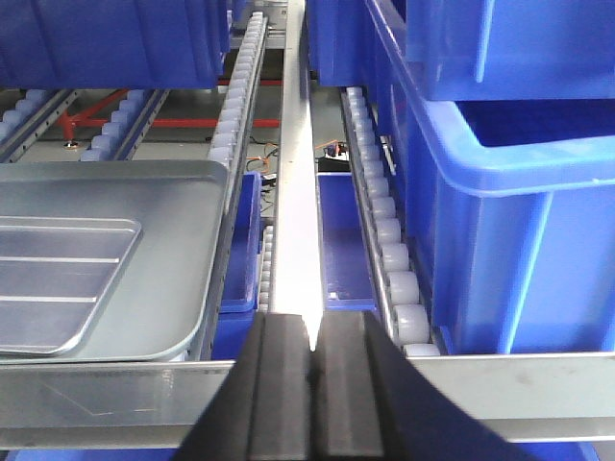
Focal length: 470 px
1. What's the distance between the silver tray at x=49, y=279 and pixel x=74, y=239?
approximately 2.0 inches
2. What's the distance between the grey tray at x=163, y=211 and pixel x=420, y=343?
approximately 10.2 inches
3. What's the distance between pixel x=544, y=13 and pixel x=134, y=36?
approximately 21.0 inches
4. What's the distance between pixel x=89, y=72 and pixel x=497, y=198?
approximately 23.2 inches
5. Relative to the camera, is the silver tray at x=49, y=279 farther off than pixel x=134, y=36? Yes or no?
no
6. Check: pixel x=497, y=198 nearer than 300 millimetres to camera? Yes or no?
yes
